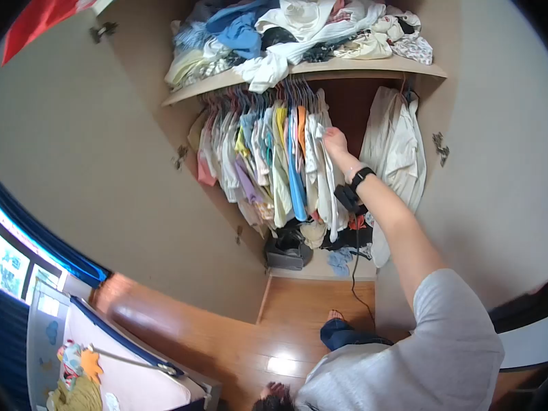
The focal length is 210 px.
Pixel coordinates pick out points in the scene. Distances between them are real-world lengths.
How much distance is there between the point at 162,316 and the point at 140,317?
293 millimetres

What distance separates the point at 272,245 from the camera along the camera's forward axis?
4.535 ft

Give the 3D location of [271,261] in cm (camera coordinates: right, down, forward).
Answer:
(-1.7, 38.2, 141.1)

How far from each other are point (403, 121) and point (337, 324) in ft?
3.724

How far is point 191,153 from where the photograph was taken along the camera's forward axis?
0.661 m

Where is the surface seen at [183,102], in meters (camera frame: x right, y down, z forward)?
(-0.295, -0.344, 0.593)

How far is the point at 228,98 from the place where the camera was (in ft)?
2.226

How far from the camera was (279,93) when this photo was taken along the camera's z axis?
0.627m

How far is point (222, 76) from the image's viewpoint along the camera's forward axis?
0.502m

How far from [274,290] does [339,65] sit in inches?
56.36

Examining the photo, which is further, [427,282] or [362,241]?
[362,241]

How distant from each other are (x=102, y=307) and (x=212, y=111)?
2.543 meters

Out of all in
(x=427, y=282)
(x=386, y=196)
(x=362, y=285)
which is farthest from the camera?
(x=362, y=285)

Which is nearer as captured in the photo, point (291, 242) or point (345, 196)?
point (345, 196)

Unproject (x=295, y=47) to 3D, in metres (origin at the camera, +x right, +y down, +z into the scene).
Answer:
(0.050, -0.369, 0.387)

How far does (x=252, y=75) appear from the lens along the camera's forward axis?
0.396 metres

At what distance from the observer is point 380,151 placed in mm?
828

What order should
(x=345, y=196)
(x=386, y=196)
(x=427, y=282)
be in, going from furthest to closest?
(x=345, y=196)
(x=386, y=196)
(x=427, y=282)

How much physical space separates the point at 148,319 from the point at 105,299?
830mm

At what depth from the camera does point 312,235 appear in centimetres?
143.2

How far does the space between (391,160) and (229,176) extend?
1.845 ft

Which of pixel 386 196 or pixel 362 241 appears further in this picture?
pixel 362 241

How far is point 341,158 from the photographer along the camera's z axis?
467mm
